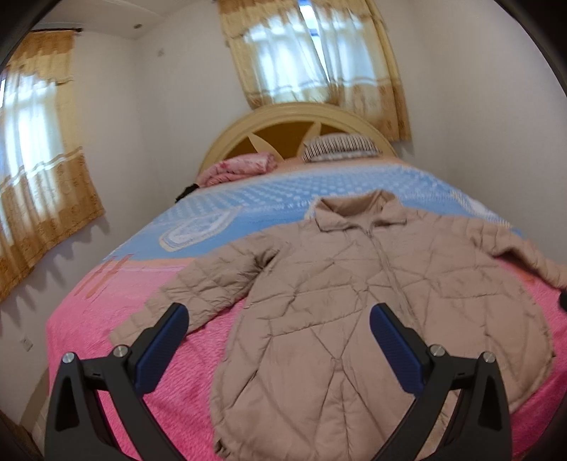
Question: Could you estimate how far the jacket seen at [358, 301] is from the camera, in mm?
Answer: 283 mm.

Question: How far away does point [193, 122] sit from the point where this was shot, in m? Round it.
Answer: 1.85 m.

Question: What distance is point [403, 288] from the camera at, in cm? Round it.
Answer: 29 cm.

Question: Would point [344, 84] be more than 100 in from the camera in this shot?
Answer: No.

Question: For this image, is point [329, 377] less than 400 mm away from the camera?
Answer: Yes.

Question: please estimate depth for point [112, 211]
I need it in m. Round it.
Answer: 1.50 m.

